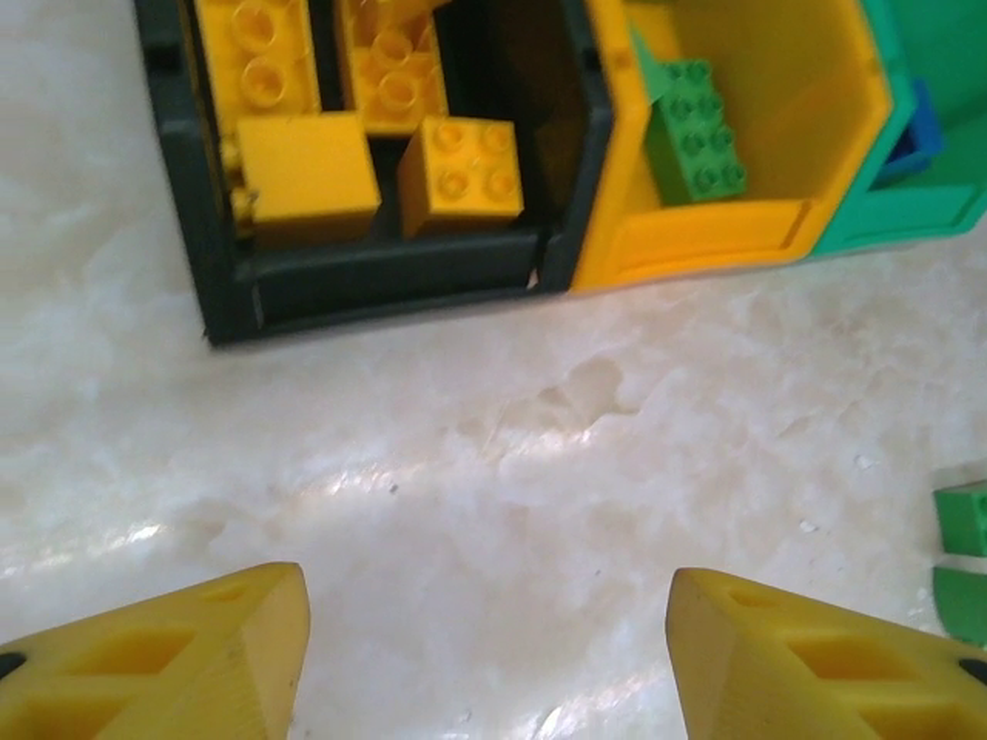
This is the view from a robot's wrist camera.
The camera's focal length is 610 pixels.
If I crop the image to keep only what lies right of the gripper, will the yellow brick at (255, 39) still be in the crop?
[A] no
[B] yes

A

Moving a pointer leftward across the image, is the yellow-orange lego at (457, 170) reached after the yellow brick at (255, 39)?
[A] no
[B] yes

A

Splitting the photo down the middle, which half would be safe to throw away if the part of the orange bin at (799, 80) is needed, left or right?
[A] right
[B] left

B

